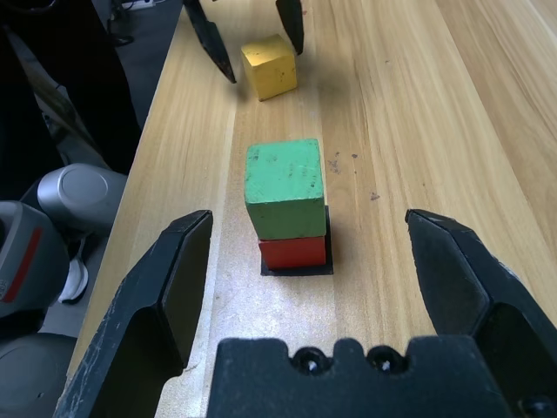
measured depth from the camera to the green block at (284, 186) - 17.7 cm
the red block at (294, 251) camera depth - 21.1 cm
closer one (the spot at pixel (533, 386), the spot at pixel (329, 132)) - the spot at pixel (533, 386)
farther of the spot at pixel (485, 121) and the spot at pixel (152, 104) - the spot at pixel (152, 104)
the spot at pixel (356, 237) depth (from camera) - 23.4 cm
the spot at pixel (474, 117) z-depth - 28.3 cm
